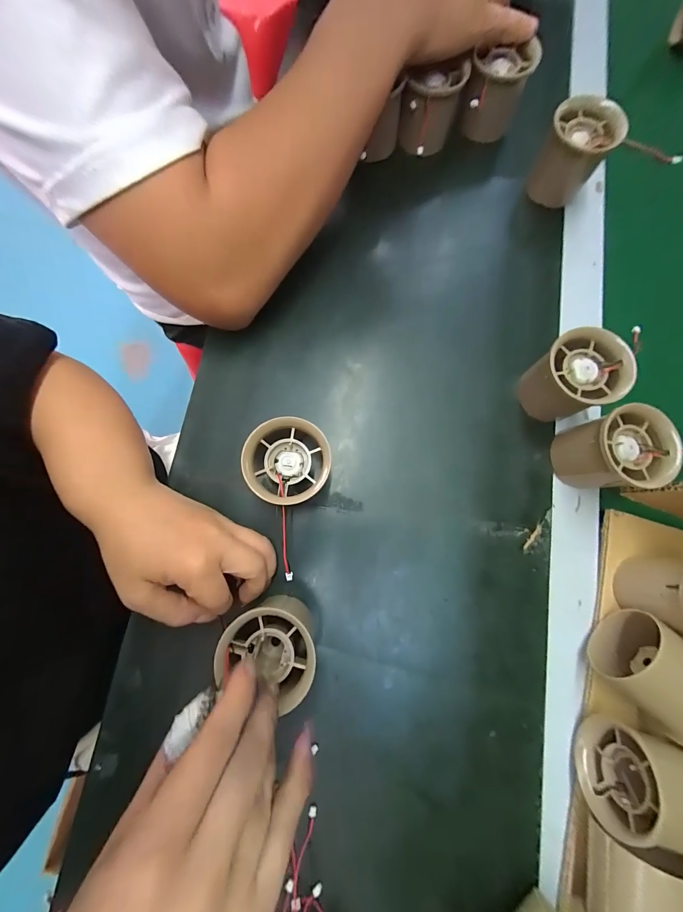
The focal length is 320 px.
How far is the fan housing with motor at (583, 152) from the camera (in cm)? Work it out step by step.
Endpoints: (614, 101), (528, 197)
True size ≈ 11.2 cm
Apparent size = √((614 − 528)² + (197 − 101)²) = 129 px
Distance from the camera = focal length × true size ÷ apparent size = 320 × 11.2 ÷ 129 = 27.8 cm
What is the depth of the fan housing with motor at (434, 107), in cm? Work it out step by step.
Endpoints: (456, 58), (420, 157)
True size ≈ 9.4 cm
Apparent size = √((456 − 420)² + (157 − 58)²) = 105 px
Distance from the camera = focal length × true size ÷ apparent size = 320 × 9.4 ÷ 105 = 28.6 cm
